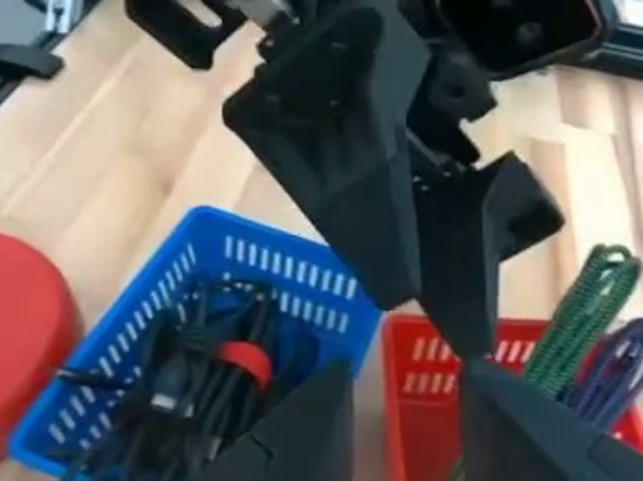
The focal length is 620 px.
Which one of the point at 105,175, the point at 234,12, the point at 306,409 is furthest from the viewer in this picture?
the point at 105,175

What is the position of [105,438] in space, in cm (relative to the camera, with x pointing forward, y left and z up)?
(23.4, 8.2, -7.6)

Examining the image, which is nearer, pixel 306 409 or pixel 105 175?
pixel 306 409

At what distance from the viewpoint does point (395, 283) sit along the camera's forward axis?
0.15m

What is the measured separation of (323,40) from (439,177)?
7.5 cm

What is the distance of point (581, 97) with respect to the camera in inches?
21.48

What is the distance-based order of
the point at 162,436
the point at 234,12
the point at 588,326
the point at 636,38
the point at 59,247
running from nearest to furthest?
the point at 234,12 → the point at 162,436 → the point at 588,326 → the point at 59,247 → the point at 636,38

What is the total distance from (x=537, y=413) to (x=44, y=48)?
54.3 centimetres

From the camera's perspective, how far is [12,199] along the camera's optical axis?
1.316 feet

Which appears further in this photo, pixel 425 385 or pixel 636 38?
pixel 636 38

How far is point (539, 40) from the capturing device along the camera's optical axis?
209 mm

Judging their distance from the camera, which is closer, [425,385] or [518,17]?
[518,17]

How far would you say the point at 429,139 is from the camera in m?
0.22

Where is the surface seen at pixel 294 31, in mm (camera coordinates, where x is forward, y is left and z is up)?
(177, 7, 59)

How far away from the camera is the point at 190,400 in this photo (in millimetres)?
241

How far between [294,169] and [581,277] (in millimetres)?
161

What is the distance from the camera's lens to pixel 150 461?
0.23 meters

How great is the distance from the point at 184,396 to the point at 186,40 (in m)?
0.13

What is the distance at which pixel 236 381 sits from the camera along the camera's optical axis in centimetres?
27.1

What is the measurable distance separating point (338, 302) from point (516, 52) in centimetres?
16.1

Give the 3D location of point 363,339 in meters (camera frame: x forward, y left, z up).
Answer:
(0.293, -0.020, -0.048)

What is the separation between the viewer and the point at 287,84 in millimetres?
178

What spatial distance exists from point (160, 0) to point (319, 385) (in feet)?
0.44
